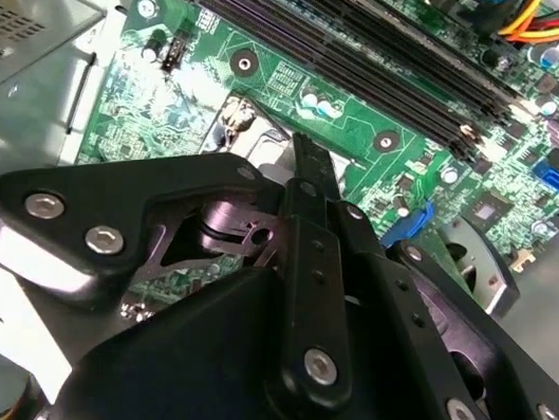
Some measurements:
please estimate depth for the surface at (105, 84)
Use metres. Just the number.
0.176
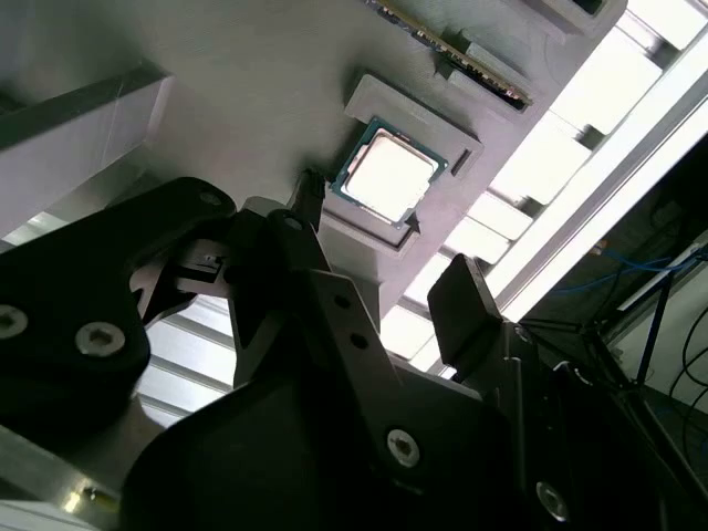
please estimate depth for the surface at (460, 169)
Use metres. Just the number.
0.186
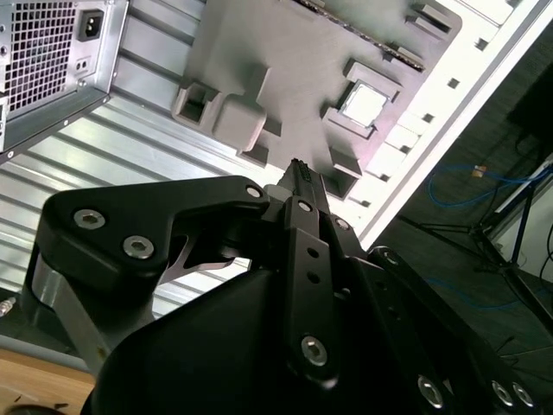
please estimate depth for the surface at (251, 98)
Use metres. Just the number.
0.228
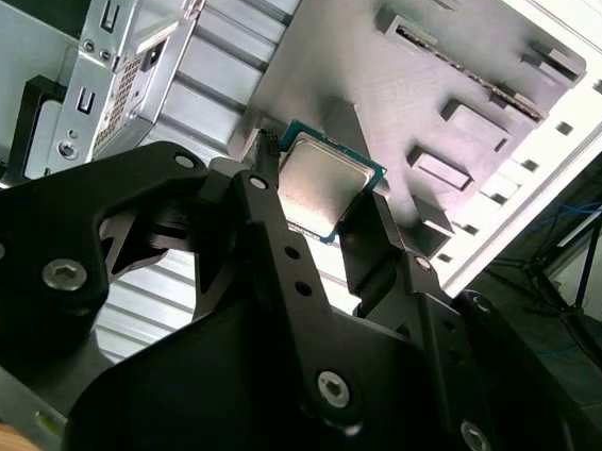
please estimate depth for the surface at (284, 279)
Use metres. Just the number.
0.082
